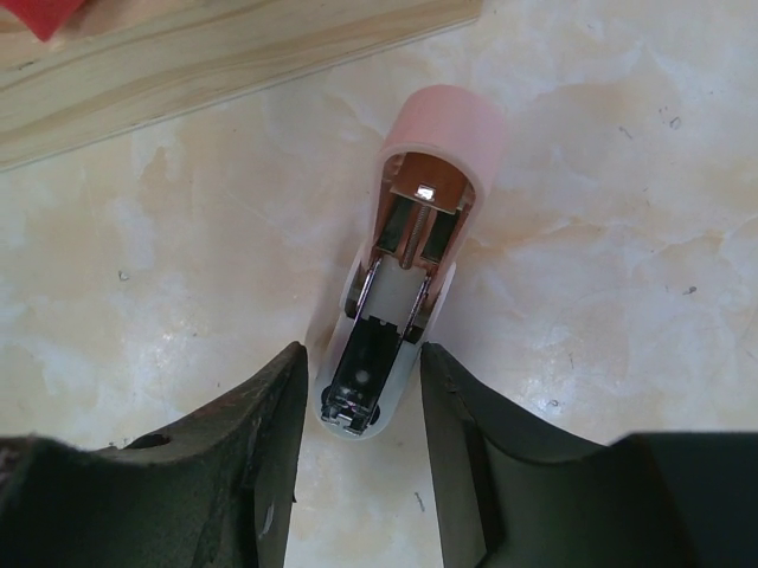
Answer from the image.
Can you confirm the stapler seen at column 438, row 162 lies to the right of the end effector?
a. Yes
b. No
a
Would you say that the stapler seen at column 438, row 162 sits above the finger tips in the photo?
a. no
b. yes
b
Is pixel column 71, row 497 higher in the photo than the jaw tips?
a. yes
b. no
b
